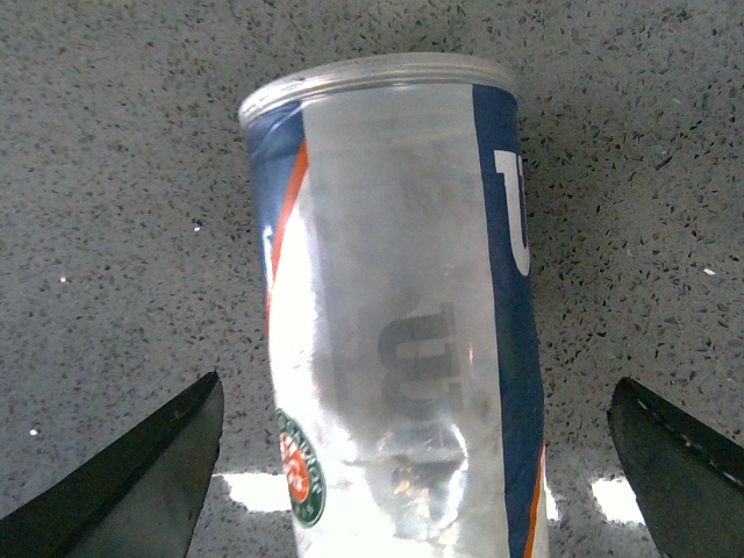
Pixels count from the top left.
Input: In gripper-forward terms, how far away is the can @ (386, 162) from the tips in centimeters? Round it. Don't use digits.
Output: two centimetres
Input: What is the depth value of the red-green logo @ (303, 471) in centimeters? Round it. Don't use digits.
Output: eleven centimetres
Input: The gripper should point straight at the red-green logo @ (303, 471). How far must it move in each in-plane direction in centimeters? Round it. Don't use digits.
Output: left by two centimetres and down by three centimetres
